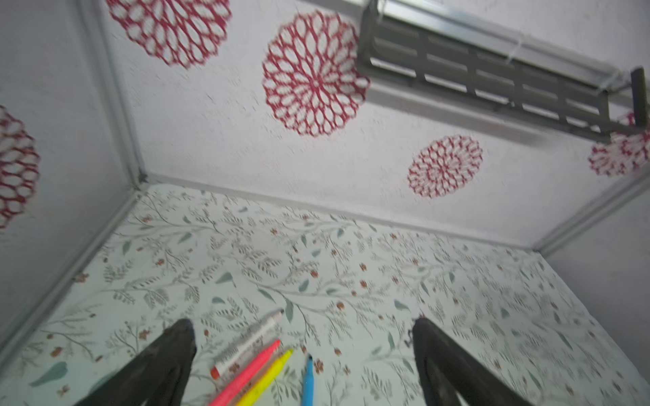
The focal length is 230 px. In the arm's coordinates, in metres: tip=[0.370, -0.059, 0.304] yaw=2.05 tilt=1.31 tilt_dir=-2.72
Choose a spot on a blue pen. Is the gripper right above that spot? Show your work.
Blue pen: pixel (308, 389)
Spot straight below the gripper: below the picture
Offset right in the picture ≈ 0.074 m
Offset up in the picture ≈ 0.037 m
Picture right, in the arm's axes = (cos(yaw), sin(yaw)) = (cos(2.05), sin(2.05)) = (-0.461, 0.887)
Picture up, in the arm's axes = (-sin(yaw), cos(yaw)) = (-0.887, -0.461)
Move = offset right × picture right + offset up × picture up = 0.074 × (-0.461, 0.887) + 0.037 × (-0.887, -0.461) = (-0.067, 0.049) m
New position = tip + move = (0.370, -0.059) + (-0.067, 0.049) = (0.303, -0.010) m
Distance to move = √((-0.067)² + 0.049²) = 0.083 m
Lined up (within 0.02 m)? 0.083 ≥ 0.02, so no
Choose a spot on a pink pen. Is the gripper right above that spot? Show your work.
Pink pen: pixel (229, 392)
Spot straight below the gripper: below the picture
Offset right in the picture ≈ -0.033 m
Offset up in the picture ≈ 0.030 m
Picture right, in the arm's axes = (cos(yaw), sin(yaw)) = (cos(2.05), sin(2.05)) = (-0.461, 0.887)
Picture up, in the arm's axes = (-sin(yaw), cos(yaw)) = (-0.887, -0.461)
Move = offset right × picture right + offset up × picture up = -0.033 × (-0.461, 0.887) + 0.030 × (-0.887, -0.461) = (-0.011, -0.043) m
New position = tip + move = (0.370, -0.059) + (-0.011, -0.043) = (0.359, -0.102) m
Distance to move = √((-0.011)² + (-0.043)²) = 0.044 m
Lined up (within 0.02 m)? 0.044 ≥ 0.02, so no
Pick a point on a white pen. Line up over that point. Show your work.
White pen: pixel (226, 358)
Spot straight below the gripper: below the picture
Offset right in the picture ≈ -0.045 m
Offset up in the picture ≈ 0.065 m
Picture right, in the arm's axes = (cos(yaw), sin(yaw)) = (cos(2.05), sin(2.05)) = (-0.461, 0.887)
Picture up, in the arm's axes = (-sin(yaw), cos(yaw)) = (-0.887, -0.461)
Move = offset right × picture right + offset up × picture up = -0.045 × (-0.461, 0.887) + 0.065 × (-0.887, -0.461) = (-0.037, -0.070) m
New position = tip + move = (0.370, -0.059) + (-0.037, -0.070) = (0.333, -0.129) m
Distance to move = √((-0.037)² + (-0.070)²) = 0.079 m
Lined up before moving (within 0.02 m)? 0.079 ≥ 0.02, so no
